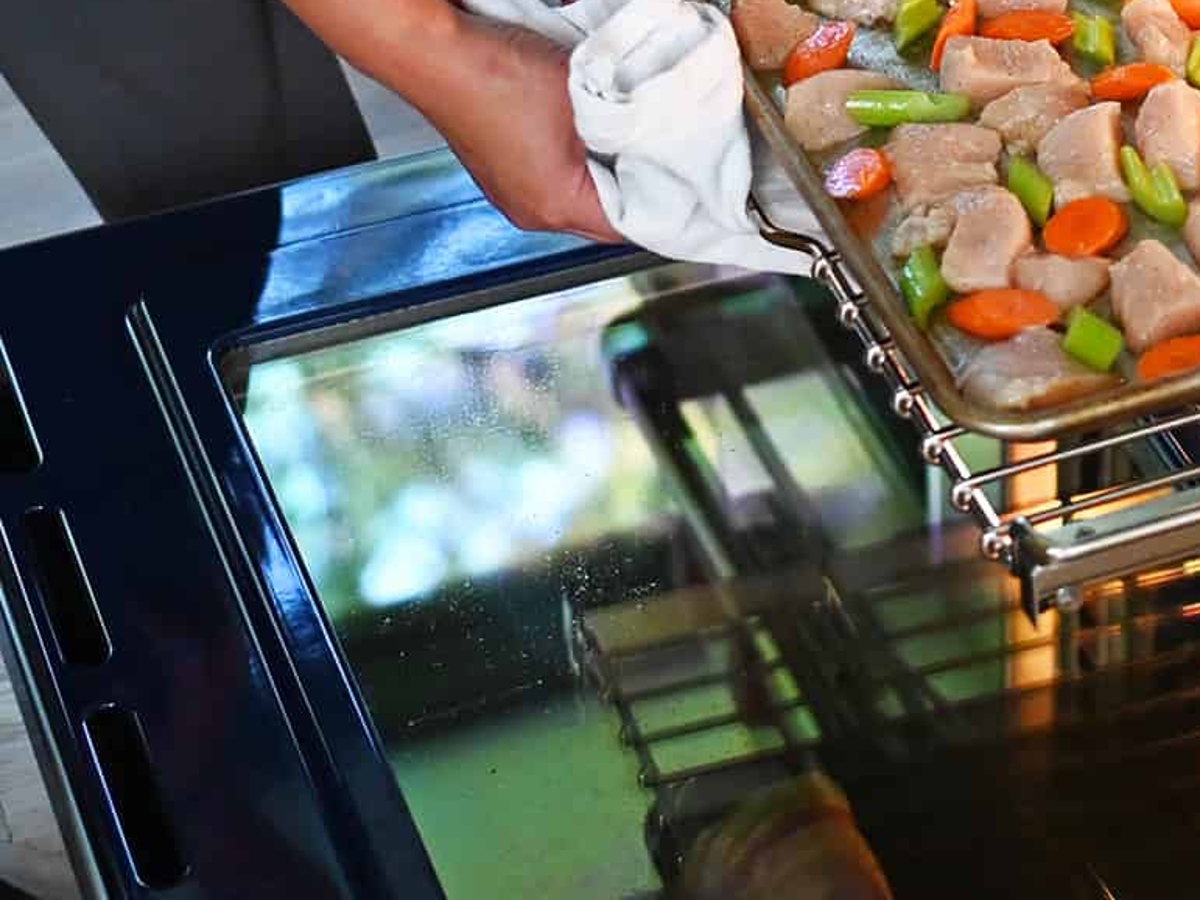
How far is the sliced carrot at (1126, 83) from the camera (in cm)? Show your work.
Edges: (1090, 90), (1173, 74)
Real span ≈ 3.5 cm
Apparent span = √((1173 - 1090)² + (90 - 74)²) = 85 px
Focal length ≈ 7200 px
Distance = focal length · real span / apparent span = 7200 · 3.5 / 85 = 296.5 cm
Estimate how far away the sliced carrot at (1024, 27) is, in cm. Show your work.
Edges: (979, 18), (1072, 32)
Real span ≈ 3.9 cm
Apparent span = √((1072 - 979)² + (32 - 18)²) = 94 px
Distance = focal length · real span / apparent span = 7200 · 3.9 / 94 = 298.7 cm
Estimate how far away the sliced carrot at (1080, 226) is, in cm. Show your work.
Edges: (1043, 226), (1128, 226)
Real span ≈ 3.4 cm
Apparent span = 1128 - 1043 = 85 px
Distance = focal length · real span / apparent span = 7200 · 3.4 / 85 = 288.0 cm
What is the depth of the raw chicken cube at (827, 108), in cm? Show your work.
Edges: (787, 87), (875, 86)
Real span ≈ 3.6 cm
Apparent span = √((875 - 787)² + (87 - 86)²) = 88 px
Distance = focal length · real span / apparent span = 7200 · 3.6 / 88 = 294.5 cm
